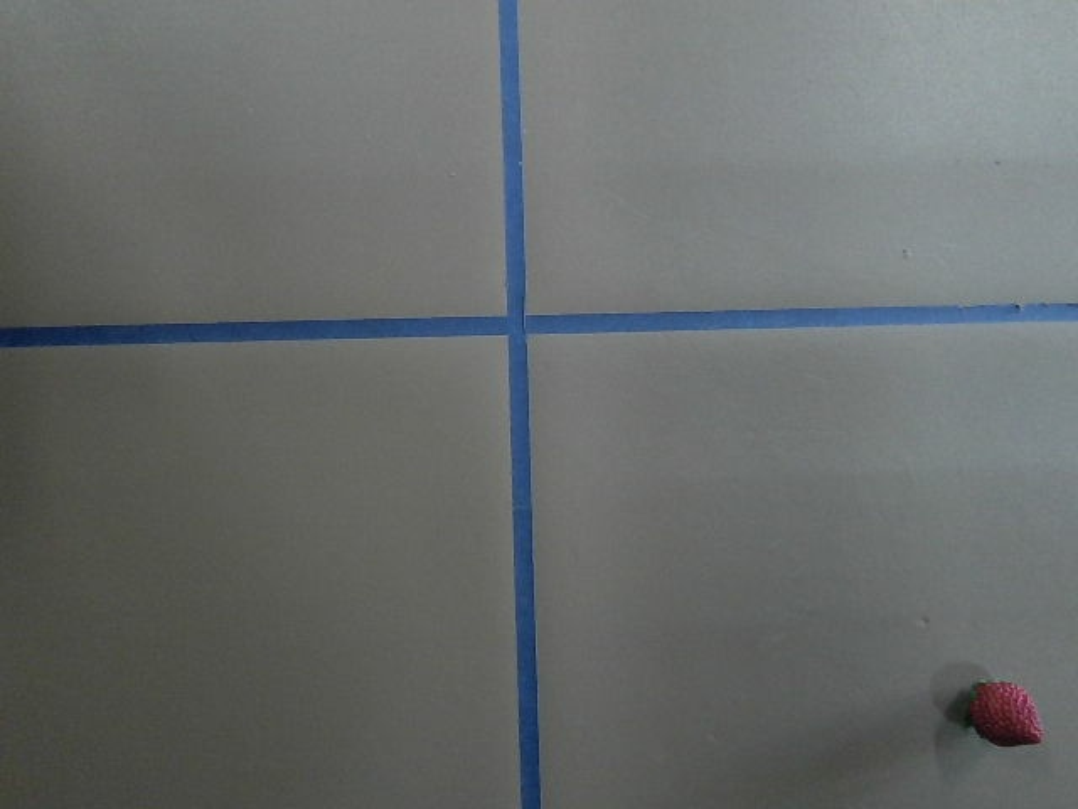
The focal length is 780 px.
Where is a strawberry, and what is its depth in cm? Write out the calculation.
Location: (1006, 713)
Edges: (1006, 681), (1006, 745)
Span in the image = 745 - 681 = 64 px
True span ≈ 3.0 cm
Distance = focal length × true span / span in the image = 780 × 3.0 / 64 = 36.6 cm
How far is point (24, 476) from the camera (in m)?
0.388
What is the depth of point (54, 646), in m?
0.386
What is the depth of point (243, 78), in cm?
40.0
